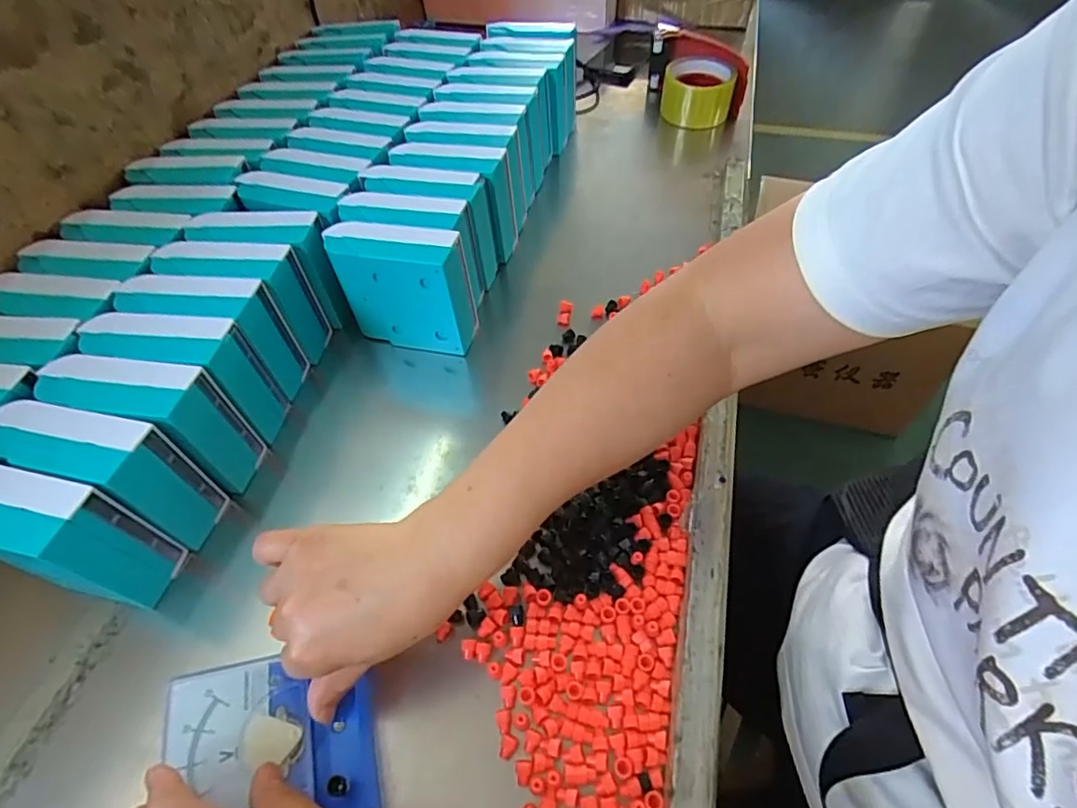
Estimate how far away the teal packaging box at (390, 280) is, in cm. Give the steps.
Endpoints: (325, 229), (464, 355)
Real size ≈ 16.6 cm
Size in the image = √((464 − 325)² + (355 − 229)²) = 188 px
Focal length ≈ 560 px
Distance = focal length × real size ÷ size in the image = 560 × 16.6 ÷ 188 = 49.4 cm
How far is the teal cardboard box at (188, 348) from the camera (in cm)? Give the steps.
Endpoints: (84, 323), (284, 422)
Real size ≈ 17.7 cm
Size in the image = √((284 − 84)² + (422 − 323)²) = 223 px
Distance = focal length × real size ÷ size in the image = 560 × 17.7 ÷ 223 = 44.4 cm
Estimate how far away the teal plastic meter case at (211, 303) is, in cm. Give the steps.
Endpoints: (127, 279), (307, 373)
Real size ≈ 17.2 cm
Size in the image = √((307 − 127)² + (373 − 279)²) = 203 px
Distance = focal length × real size ÷ size in the image = 560 × 17.2 ÷ 203 = 47.4 cm
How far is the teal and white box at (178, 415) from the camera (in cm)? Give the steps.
Endpoints: (47, 364), (259, 467)
Real size ≈ 17.6 cm
Size in the image = √((259 − 47)² + (467 − 364)²) = 236 px
Distance = focal length × real size ÷ size in the image = 560 × 17.6 ÷ 236 = 41.8 cm
